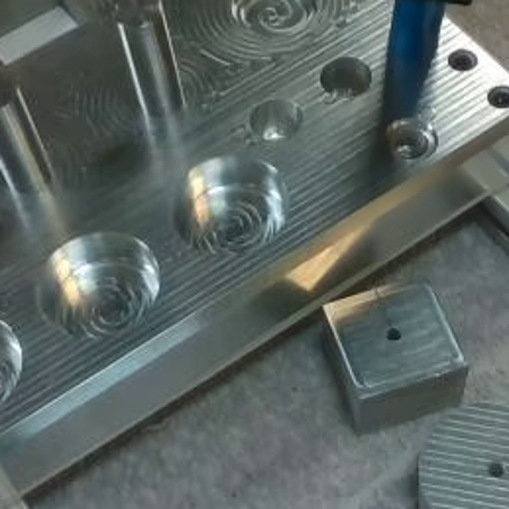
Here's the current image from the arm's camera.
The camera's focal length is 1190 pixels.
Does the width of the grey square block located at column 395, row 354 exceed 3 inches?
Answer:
no
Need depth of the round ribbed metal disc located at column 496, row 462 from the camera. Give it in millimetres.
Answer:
382 millimetres
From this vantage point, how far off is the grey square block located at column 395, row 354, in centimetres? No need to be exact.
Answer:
40 centimetres
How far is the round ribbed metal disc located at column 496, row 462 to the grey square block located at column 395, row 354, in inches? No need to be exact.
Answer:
2 inches
